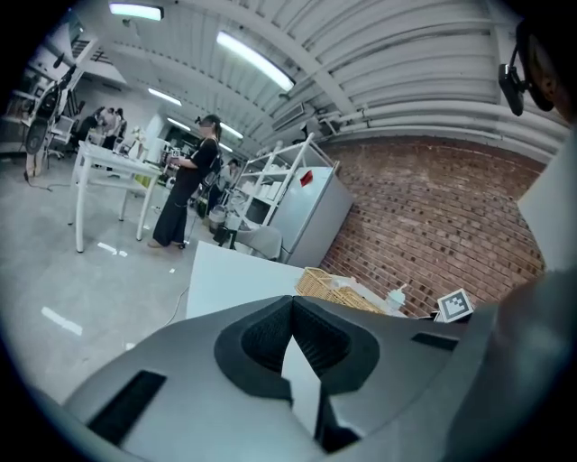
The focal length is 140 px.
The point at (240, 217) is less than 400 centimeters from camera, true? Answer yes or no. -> Yes
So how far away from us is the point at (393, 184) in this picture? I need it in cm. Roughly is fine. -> 126 centimeters
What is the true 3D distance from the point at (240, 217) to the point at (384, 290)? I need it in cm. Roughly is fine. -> 232 centimeters
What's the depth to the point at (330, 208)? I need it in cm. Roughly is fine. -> 131 centimeters
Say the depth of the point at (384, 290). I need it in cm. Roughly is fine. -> 102 centimeters
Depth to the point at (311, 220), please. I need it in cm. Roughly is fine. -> 122 centimeters
